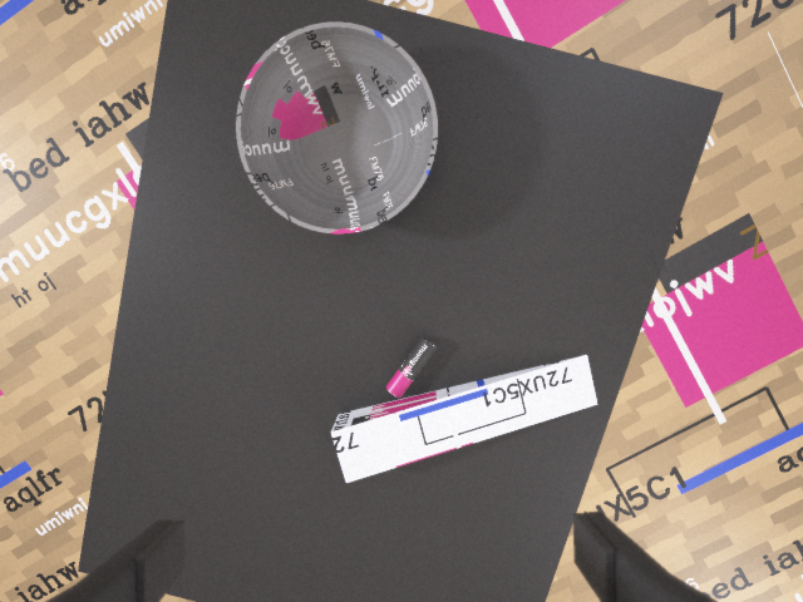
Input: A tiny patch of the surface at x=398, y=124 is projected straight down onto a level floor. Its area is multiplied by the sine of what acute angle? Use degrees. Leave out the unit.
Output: 44
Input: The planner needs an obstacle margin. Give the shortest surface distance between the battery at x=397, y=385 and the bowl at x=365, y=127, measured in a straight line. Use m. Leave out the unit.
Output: 0.097
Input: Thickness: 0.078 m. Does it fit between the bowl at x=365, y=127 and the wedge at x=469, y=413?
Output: yes
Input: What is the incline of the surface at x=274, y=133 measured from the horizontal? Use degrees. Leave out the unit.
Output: 52
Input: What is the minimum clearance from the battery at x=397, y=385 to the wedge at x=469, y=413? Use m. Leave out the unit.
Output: 0.004
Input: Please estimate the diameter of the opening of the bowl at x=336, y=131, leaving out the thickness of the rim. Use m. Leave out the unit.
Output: 0.126
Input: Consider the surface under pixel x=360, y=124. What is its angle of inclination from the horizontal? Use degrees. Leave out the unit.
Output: 0
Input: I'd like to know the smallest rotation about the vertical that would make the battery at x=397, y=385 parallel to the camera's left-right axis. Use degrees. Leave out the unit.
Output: 55
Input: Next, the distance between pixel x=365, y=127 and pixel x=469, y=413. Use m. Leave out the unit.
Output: 0.228
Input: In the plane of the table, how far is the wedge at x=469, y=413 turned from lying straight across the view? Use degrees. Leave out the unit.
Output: 15
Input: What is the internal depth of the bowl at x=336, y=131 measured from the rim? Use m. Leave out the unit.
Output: 0.045
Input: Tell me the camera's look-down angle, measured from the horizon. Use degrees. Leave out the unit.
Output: 80
